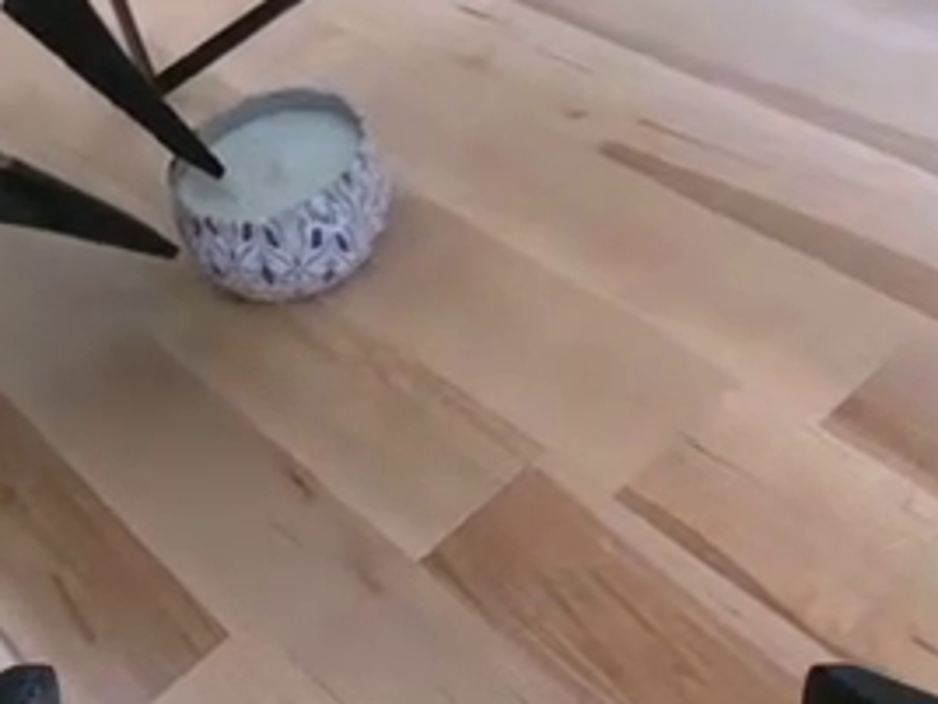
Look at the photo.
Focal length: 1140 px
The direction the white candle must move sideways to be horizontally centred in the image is right.
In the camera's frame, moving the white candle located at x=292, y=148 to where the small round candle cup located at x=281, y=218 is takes 0.2 cm left, 2.5 cm down and 1.9 cm back.
